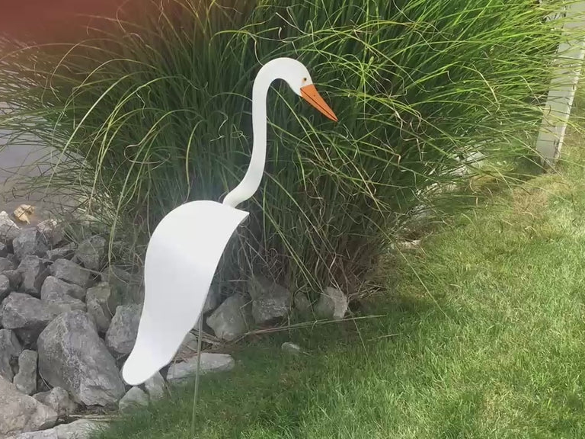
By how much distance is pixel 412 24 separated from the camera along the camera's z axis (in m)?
1.02

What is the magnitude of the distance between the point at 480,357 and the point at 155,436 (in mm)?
641

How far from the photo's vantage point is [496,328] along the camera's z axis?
127cm

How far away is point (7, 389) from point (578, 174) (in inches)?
68.0

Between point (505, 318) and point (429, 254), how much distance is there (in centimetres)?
27

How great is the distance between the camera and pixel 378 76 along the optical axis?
1.08m

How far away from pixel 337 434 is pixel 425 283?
1.68ft

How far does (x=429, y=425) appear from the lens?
3.39 feet

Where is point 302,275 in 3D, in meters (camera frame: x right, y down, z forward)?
(0.02, 0.13, 1.33)

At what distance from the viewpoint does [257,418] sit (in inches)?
42.0

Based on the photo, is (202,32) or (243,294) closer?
(202,32)

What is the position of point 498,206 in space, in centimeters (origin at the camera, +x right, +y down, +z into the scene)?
(58, -4, 168)

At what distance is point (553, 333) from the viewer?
1248 millimetres

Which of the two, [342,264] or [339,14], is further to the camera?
[342,264]

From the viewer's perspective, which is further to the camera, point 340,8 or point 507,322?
point 507,322

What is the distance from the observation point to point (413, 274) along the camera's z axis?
1446 mm

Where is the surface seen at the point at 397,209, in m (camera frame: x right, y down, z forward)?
(0.23, -0.02, 1.28)

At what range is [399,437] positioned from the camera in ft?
3.32

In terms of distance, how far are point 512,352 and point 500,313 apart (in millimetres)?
131

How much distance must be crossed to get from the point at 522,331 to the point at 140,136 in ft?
2.88

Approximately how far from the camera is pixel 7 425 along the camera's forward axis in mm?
1042
